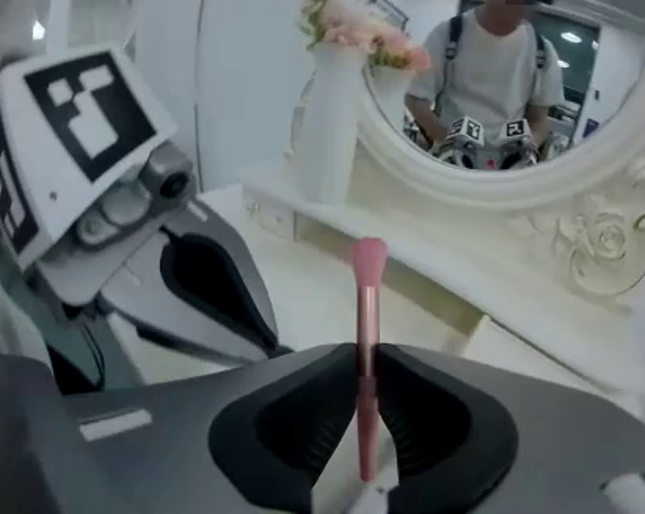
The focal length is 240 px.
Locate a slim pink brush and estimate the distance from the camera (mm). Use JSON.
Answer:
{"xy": [366, 306], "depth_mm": 118}

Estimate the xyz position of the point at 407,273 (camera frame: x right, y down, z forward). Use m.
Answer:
(0.143, 0.030, 0.386)

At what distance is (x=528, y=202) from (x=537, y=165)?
0.05m

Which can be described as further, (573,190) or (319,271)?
(319,271)

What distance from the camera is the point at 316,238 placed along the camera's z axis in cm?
45.2

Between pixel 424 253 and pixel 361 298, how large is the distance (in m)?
0.20

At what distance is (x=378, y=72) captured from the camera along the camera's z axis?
12.97 inches

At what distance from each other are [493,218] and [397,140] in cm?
19.3

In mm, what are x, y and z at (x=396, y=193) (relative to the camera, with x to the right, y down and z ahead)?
(119, -103, 362)

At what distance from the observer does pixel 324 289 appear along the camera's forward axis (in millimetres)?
353

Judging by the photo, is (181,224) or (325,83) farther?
(325,83)

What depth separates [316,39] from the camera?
0.25 m

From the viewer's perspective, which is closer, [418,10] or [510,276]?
[510,276]

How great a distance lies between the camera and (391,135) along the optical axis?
334mm

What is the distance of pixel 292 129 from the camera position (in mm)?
477

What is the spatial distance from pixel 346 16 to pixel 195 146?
0.97 metres

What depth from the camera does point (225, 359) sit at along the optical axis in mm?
129

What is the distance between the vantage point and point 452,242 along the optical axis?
1.046 ft
